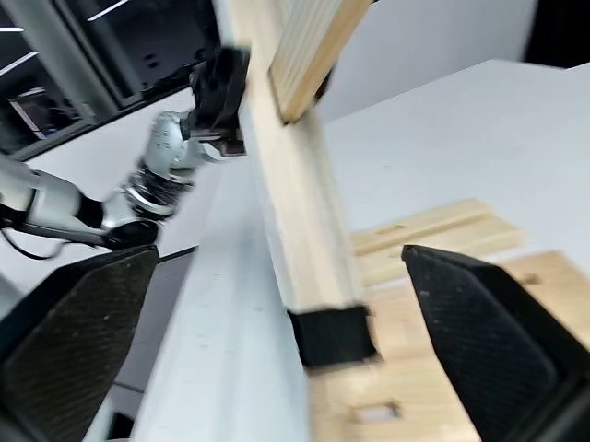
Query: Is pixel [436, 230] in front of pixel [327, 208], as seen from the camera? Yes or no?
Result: No.
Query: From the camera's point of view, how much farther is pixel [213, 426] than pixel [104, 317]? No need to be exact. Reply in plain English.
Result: With pixel [104, 317] set to zero depth, pixel [213, 426] sits at 20 centimetres.
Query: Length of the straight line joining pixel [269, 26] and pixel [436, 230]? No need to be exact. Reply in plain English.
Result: Measured point to point, pixel [269, 26] and pixel [436, 230] are 28 centimetres apart.
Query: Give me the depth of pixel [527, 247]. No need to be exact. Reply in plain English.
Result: The z-distance from the camera to pixel [527, 247] is 29 centimetres.
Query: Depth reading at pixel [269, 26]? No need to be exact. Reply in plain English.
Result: The camera is separated from pixel [269, 26] by 14 centimetres.
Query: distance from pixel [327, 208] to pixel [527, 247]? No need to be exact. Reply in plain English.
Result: As the crow flies, pixel [327, 208] to pixel [527, 247] is 28 centimetres.
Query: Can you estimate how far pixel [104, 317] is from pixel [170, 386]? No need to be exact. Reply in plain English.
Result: distance from pixel [170, 386] to pixel [104, 317] is roughly 31 centimetres
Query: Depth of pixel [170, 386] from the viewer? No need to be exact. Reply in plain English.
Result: Pixel [170, 386] lies at roughly 32 centimetres from the camera.
